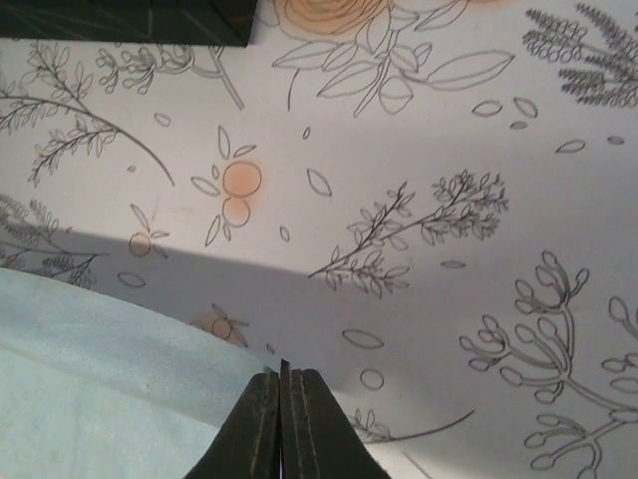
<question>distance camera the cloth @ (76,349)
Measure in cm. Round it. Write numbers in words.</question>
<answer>twelve centimetres</answer>
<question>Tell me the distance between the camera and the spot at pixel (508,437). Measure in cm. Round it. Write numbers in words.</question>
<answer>eleven centimetres</answer>
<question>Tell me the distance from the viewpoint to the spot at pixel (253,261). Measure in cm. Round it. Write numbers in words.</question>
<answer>thirteen centimetres</answer>
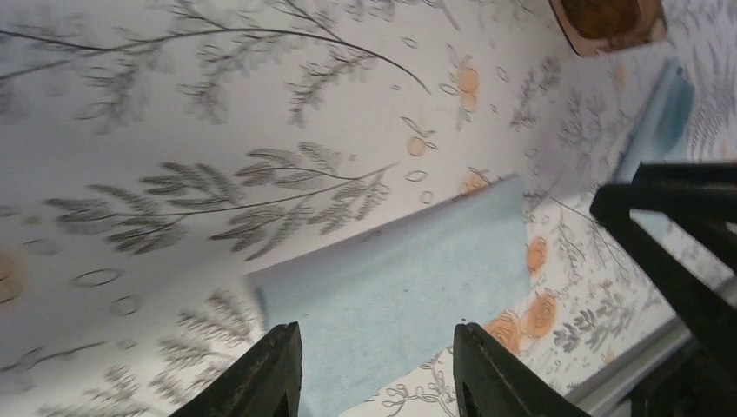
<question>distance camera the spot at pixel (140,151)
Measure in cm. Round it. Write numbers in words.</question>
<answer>eleven centimetres</answer>
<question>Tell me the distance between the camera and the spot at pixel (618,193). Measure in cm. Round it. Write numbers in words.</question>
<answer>sixteen centimetres</answer>
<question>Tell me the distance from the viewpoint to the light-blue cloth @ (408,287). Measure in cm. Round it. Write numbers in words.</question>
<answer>seventeen centimetres</answer>
